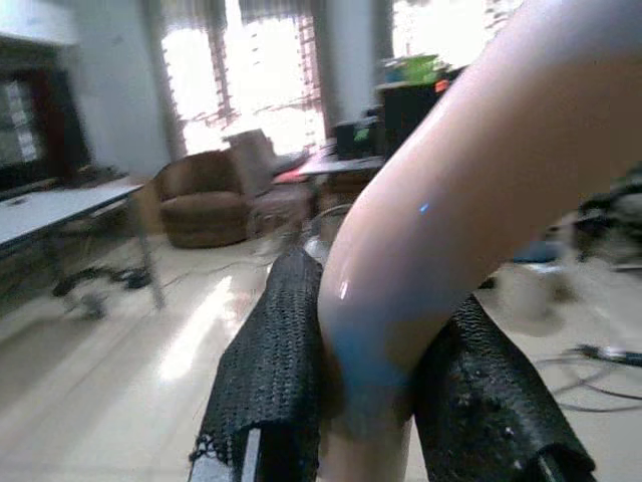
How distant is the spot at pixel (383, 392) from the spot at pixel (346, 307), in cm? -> I get 1.7 cm.
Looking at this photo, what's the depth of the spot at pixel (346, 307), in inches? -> About 2.5 in.
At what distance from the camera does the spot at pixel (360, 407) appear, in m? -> About 0.070 m.
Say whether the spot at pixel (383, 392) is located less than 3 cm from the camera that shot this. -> no
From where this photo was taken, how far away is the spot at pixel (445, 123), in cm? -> 6.2 cm or so.
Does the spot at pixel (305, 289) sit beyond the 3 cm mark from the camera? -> yes
